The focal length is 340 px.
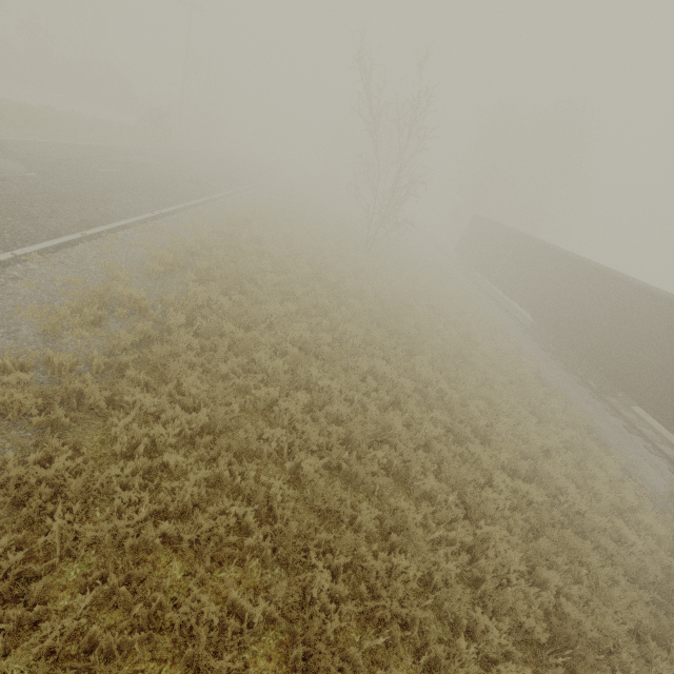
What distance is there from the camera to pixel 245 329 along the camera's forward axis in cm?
980

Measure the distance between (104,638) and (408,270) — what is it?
2292cm

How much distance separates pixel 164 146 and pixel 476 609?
34773mm

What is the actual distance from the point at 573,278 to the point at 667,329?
5729mm

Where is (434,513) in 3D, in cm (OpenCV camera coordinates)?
(194, 351, 670)

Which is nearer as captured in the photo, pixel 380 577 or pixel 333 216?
pixel 380 577

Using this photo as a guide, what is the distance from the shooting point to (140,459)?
4969 millimetres

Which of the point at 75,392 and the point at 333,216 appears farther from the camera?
the point at 333,216

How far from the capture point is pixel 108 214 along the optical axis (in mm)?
11914

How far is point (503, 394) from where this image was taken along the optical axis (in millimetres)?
12180

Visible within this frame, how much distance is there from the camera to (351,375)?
962 cm

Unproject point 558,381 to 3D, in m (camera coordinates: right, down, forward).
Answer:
(10.22, 2.06, 15.53)

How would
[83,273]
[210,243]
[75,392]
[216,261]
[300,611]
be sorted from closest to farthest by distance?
[300,611] < [75,392] < [83,273] < [216,261] < [210,243]

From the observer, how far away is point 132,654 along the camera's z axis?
3598mm

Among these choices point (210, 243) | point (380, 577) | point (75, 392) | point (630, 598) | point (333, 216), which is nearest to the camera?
point (380, 577)

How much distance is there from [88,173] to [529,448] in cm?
1975

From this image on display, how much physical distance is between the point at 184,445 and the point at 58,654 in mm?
2828

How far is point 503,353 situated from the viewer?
17266mm

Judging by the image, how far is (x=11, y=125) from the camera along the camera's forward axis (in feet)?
54.9

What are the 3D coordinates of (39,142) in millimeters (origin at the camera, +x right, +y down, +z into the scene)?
(-13808, -9018, 15641)

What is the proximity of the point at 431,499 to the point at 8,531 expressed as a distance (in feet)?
22.0

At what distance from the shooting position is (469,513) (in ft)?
22.7

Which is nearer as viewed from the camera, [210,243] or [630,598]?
[630,598]
